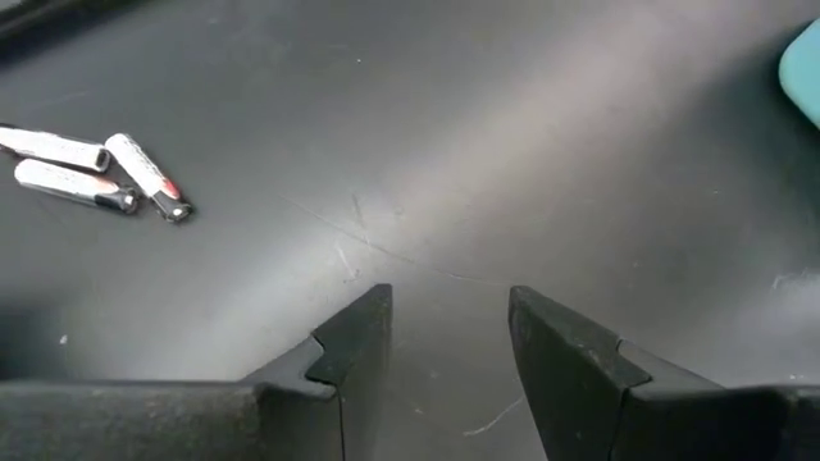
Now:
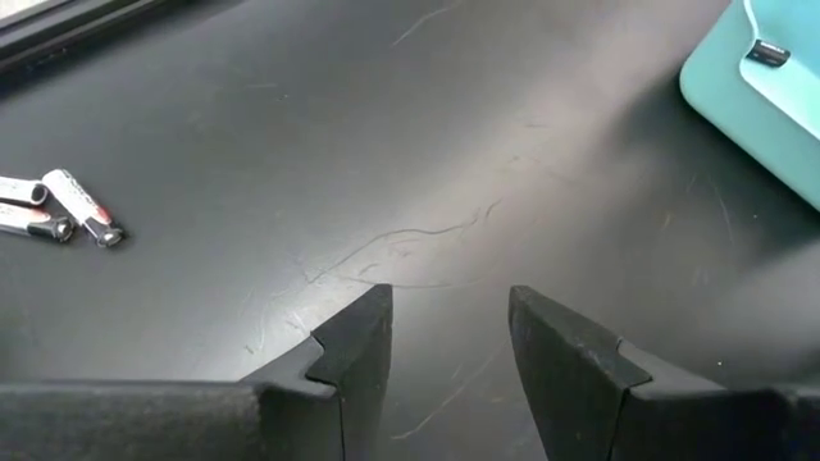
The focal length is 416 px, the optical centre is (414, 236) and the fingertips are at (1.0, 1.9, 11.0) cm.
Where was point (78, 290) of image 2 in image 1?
[146, 265]
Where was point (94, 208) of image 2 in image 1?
[161, 179]
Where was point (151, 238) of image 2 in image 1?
[216, 210]
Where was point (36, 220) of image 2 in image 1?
[104, 191]
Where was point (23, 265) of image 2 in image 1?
[90, 236]
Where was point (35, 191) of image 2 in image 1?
[99, 157]
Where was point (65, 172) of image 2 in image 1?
[129, 137]
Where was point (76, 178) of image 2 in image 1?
[140, 145]
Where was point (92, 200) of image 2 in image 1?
[159, 170]
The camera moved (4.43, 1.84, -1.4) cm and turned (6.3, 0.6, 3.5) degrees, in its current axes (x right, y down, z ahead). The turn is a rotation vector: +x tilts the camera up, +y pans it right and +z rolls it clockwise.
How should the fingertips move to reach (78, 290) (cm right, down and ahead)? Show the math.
Match in image 1: (146, 265)
Lens distortion: small
Corrected for the turn = (146, 265) rotated by (-6.3, -0.6, -3.5) degrees = (139, 329)
Disparity in x = 139 - 78 = 61 px
Pixels from centre = 139 - 414 = -275 px
Depth = (focal length * move right - pixels from centre * move ahead) / disparity = (416 * 4.43 - (-275) * (-1.4)) / 61 = (1842.88 - 385) / 61 = 1457.88 / 61 = 23.9 cm
Right of the camera ≈ -19.6 cm
Down from the camera ≈ 3.1 cm
Offset = (right, down, depth) - fingertips = (-19.6, 3.1, 23.9) - (1.0, 1.9, 11.0) = (-20.6, 1.2, 12.9) cm
Between the fingers? no
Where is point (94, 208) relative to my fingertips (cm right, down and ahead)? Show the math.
Match in image 1: (161, 179)
Lens distortion: small
Corrected for the turn = (161, 179) rotated by (-6.3, -0.6, -3.5) degrees = (155, 240)
Disparity in x = 155 - 94 = 61 px
Pixels from centre = 155 - 414 = -259 px
Depth = (focal length * move right - pixels from centre * move ahead) / disparity = (416 * 4.43 - (-259) * (-1.4)) / 61 = (1842.88 - 362.6) / 61 = 1480.28 / 61 = 24.3 cm
Right of the camera ≈ -19.0 cm
Down from the camera ≈ -1.7 cm
Offset = (right, down, depth) - fingertips = (-19.0, -1.7, 24.3) - (1.0, 1.9, 11.0) = (-20.0, -3.6, 13.3) cm
Between the fingers? no
